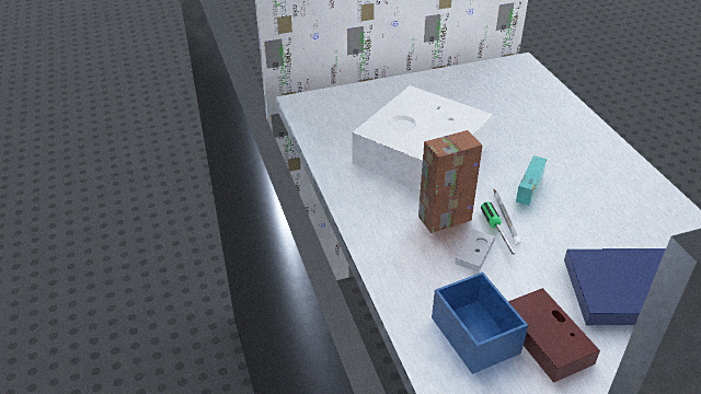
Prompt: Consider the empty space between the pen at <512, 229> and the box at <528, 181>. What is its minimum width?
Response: 2.5 cm

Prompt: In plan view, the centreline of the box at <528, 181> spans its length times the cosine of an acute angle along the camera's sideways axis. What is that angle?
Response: 64 deg

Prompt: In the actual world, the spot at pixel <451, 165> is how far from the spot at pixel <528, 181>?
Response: 20.1 cm

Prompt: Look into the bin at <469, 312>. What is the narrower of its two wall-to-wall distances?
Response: 7.4 cm

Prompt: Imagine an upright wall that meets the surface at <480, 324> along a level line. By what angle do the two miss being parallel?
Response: 90 deg

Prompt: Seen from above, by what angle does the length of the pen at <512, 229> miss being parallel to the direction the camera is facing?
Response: 7 deg

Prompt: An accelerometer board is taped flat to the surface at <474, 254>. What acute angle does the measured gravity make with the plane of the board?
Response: 88 deg

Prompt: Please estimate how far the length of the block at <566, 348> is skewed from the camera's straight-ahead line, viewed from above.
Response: 25 deg

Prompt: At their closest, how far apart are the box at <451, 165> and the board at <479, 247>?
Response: 2.8 cm

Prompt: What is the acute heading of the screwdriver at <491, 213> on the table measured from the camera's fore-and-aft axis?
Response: 13 deg

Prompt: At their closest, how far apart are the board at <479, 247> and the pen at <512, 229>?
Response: 3.2 cm

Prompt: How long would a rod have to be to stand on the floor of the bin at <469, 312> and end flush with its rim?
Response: 5.8 cm

